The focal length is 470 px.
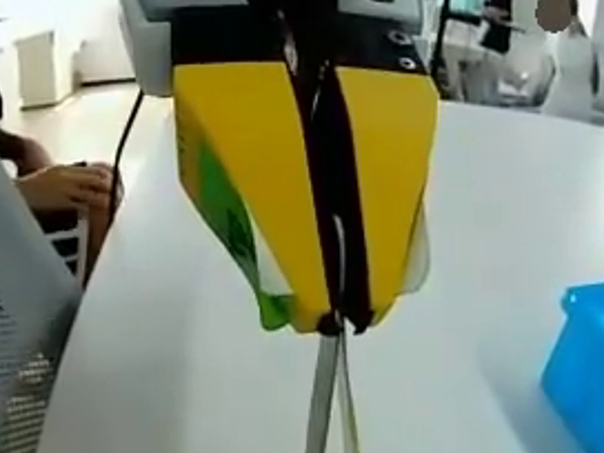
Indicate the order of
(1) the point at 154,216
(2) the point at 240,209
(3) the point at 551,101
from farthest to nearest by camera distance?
(3) the point at 551,101 → (1) the point at 154,216 → (2) the point at 240,209

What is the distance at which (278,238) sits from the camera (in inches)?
2.81

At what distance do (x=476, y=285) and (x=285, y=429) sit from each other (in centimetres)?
16.0

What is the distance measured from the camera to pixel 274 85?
0.273 ft

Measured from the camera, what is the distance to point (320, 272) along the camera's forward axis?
0.070m

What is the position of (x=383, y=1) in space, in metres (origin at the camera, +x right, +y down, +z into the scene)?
(0.020, -0.058, 0.110)

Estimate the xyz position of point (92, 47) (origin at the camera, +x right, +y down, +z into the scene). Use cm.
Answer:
(-192.0, -167.4, 379.2)

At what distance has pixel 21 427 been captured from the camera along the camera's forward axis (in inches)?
7.05

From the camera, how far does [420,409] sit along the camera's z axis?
0.617 feet

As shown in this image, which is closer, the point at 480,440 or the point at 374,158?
the point at 374,158

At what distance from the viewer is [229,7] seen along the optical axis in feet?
0.312

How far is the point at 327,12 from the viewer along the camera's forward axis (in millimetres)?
103

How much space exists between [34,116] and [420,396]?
151.97 inches

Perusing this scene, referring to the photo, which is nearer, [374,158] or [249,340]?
[374,158]

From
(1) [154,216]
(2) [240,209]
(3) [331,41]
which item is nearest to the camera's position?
(2) [240,209]

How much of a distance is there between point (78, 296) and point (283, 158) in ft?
0.727

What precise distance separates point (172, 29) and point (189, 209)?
0.262 metres

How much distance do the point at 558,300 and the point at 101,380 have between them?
0.268 m

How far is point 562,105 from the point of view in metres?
1.813

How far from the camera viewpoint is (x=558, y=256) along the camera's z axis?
317 millimetres

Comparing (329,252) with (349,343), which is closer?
(329,252)

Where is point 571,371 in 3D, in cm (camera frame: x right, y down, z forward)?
(11.9, 6.2, 17.6)
